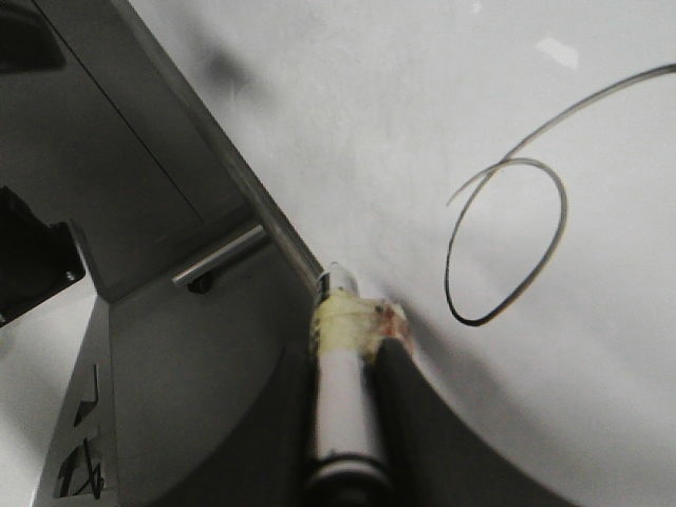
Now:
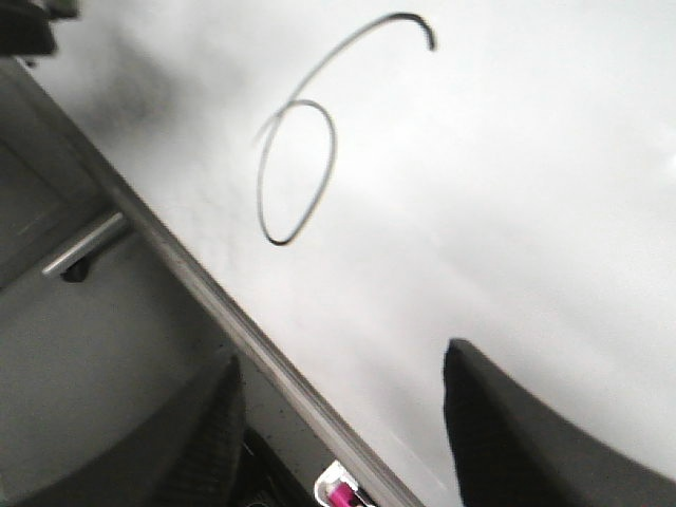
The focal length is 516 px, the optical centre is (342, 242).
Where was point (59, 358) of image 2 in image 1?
[176, 365]
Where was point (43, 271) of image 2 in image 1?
[172, 281]
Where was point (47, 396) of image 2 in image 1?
[161, 400]
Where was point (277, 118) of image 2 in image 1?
[485, 177]
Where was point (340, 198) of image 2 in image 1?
[566, 281]
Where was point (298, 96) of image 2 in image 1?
[516, 154]
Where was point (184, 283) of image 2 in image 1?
hidden
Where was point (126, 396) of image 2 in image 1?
[231, 412]
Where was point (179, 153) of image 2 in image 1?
[353, 201]
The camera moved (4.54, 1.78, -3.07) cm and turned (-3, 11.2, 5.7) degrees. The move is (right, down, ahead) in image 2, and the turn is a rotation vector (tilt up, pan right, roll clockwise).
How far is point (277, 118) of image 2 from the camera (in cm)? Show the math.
Same point in image 1: (485, 177)
Lens distortion: small
Corrected for the turn = (485, 177) rotated by (3, -11.2, -5.7) degrees = (373, 143)
Parallax in x = 373 - 277 = 96 px
Pixels from centre = 373 - 342 = 31 px
Depth = (focal length * move right - pixels from centre * move ahead) / parallax = (516 * 4.54 - 31 * (-3.07)) / 96 = (2342.64 - (-95.17)) / 96 = 2437.81 / 96 = 25.4 cm
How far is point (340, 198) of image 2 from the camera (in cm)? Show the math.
Same point in image 1: (566, 281)
Lens distortion: small
Corrected for the turn = (566, 281) rotated by (3, -11.2, -5.7) degrees = (455, 236)
Parallax in x = 455 - 340 = 115 px
Pixels from centre = 455 - 342 = 113 px
Depth = (focal length * move right - pixels from centre * move ahead) / parallax = (516 * 4.54 - 113 * (-3.07)) / 115 = (2342.64 - (-346.91)) / 115 = 2689.55 / 115 = 23.4 cm
